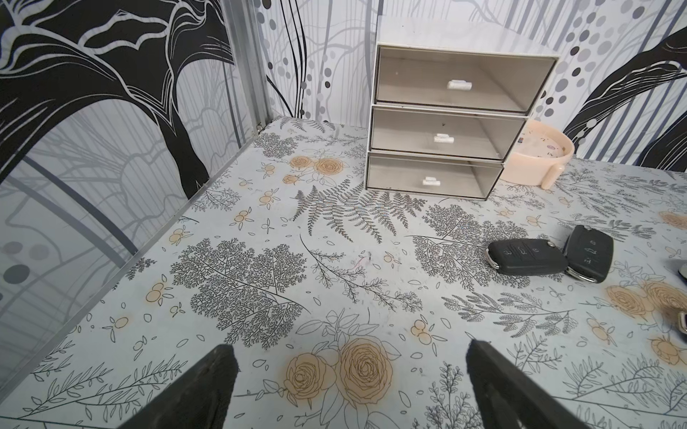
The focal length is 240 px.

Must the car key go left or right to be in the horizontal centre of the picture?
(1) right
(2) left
2
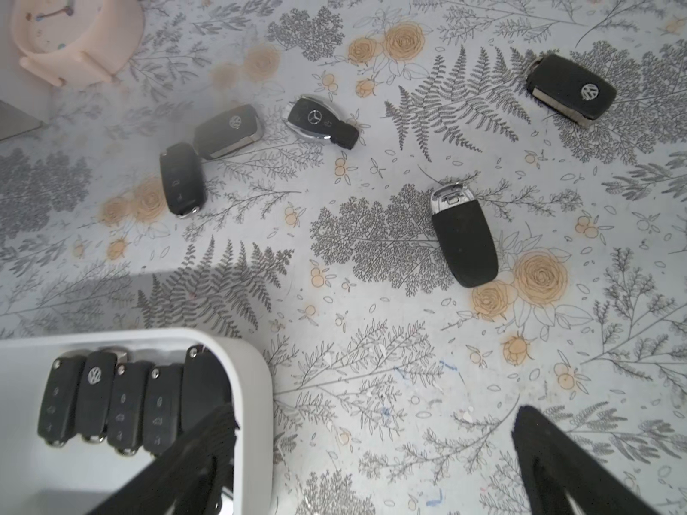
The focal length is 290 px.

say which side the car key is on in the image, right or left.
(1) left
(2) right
2
